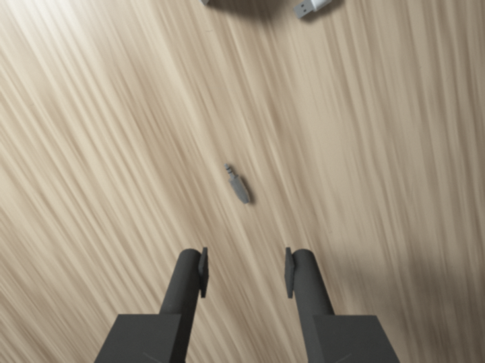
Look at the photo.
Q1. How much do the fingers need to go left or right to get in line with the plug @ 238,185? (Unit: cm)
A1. 0.7 left

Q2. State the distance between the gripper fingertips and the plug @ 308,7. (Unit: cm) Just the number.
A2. 17.4

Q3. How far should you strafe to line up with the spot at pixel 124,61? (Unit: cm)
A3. 9.2 left

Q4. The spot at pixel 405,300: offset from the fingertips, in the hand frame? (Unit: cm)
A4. 15.8 right, 12.2 down, 11.0 forward

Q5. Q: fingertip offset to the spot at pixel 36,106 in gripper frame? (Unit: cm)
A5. 16.4 left, 6.8 up, 10.7 forward

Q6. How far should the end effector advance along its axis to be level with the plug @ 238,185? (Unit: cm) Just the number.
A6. 9.9

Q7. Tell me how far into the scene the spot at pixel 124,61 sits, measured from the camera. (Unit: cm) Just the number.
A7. 23.6

